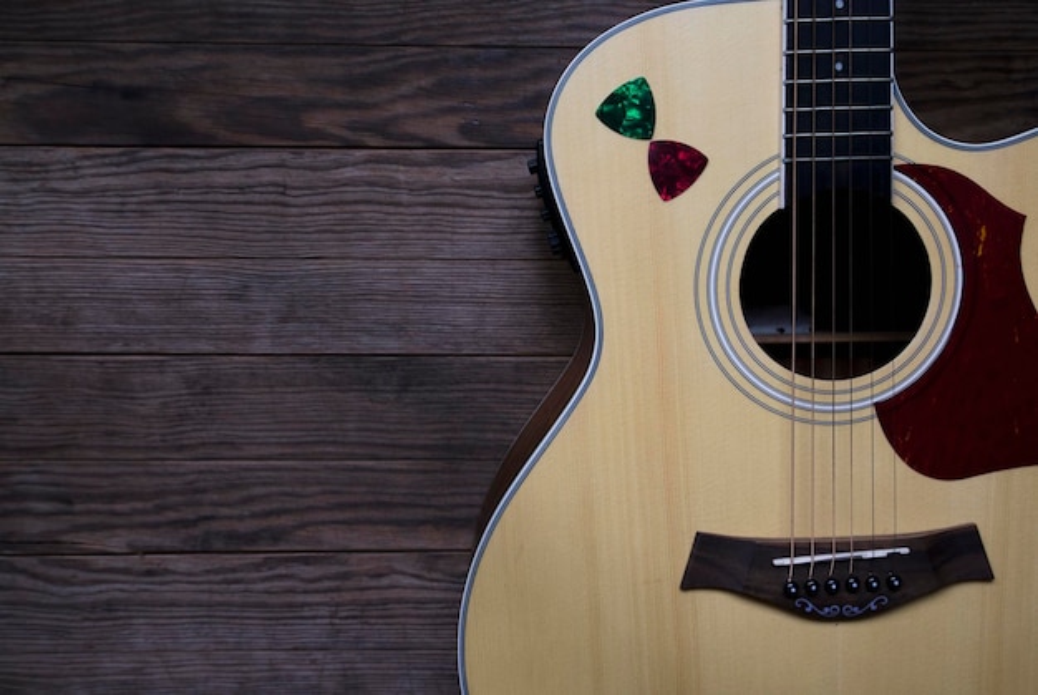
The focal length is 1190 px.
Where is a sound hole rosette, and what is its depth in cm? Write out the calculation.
Pixel: (778, 375)
Endpoints: (695, 292), (954, 322)
Span in the image = sqrt((954 - 695)^2 + (322 - 292)^2) = 261 px
Actual span ≈ 13.5 cm
Distance from the camera = focal length * actual span / span in the image = 1190 * 13.5 / 261 = 61.6 cm
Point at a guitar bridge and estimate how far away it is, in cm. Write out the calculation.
Pixel: (838, 571)
Endpoints: (682, 578), (990, 568)
Span in the image = sqrt((990 - 682)^2 + (578 - 568)^2) = 308 px
Actual span ≈ 15.7 cm
Distance from the camera = focal length * actual span / span in the image = 1190 * 15.7 / 308 = 60.7 cm
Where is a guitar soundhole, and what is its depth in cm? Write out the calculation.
Pixel: (834, 286)
Endpoints: (750, 329), (921, 243)
Span in the image = sqrt((921 - 750)^2 + (329 - 243)^2) = 191 px
Actual span ≈ 10.5 cm
Distance from the camera = focal length * actual span / span in the image = 1190 * 10.5 / 191 = 65.4 cm
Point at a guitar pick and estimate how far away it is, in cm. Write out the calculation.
Pixel: (630, 110)
Endpoints: (629, 136), (630, 80)
Span in the image = sqrt((630 - 629)^2 + (136 - 80)^2) = 56 px
Actual span ≈ 2.9 cm
Distance from the camera = focal length * actual span / span in the image = 1190 * 2.9 / 56 = 61.6 cm
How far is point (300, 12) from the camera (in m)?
0.750
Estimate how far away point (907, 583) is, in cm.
60.3
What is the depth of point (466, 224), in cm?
75.6
